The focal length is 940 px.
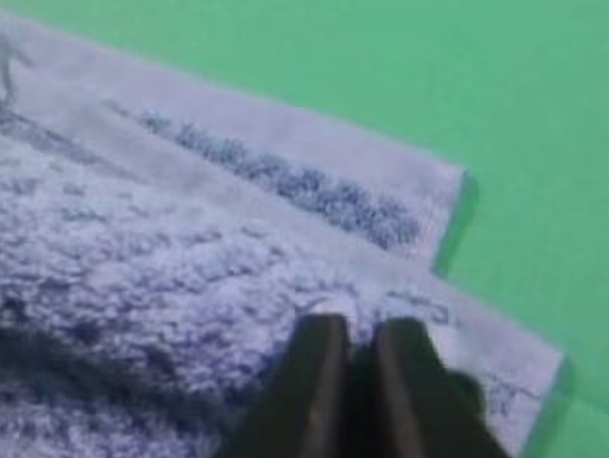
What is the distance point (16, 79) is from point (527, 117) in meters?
0.143

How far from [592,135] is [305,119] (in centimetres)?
8.2

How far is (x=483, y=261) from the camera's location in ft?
0.847

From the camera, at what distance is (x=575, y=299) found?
25.5cm

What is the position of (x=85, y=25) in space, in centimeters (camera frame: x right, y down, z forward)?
(-6.4, -5.9, 27.5)

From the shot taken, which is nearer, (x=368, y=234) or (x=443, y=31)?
(x=368, y=234)

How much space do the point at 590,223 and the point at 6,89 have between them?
16.4 cm

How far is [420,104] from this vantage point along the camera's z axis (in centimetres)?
26.7

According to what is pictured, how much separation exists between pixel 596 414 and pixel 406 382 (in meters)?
0.167

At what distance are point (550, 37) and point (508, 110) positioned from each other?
2.6 centimetres

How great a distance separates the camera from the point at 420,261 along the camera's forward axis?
0.787 feet

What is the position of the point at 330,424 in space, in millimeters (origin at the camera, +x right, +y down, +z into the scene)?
(3, 19, 94)

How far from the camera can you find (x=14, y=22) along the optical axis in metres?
0.271

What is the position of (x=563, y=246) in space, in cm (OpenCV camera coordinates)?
(7.1, 0.5, 25.7)

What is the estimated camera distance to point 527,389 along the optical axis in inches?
9.79

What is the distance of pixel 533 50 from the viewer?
26.7 cm

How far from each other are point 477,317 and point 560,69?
0.247 ft

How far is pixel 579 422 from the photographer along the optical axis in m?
0.250

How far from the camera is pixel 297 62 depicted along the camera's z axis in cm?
27.0
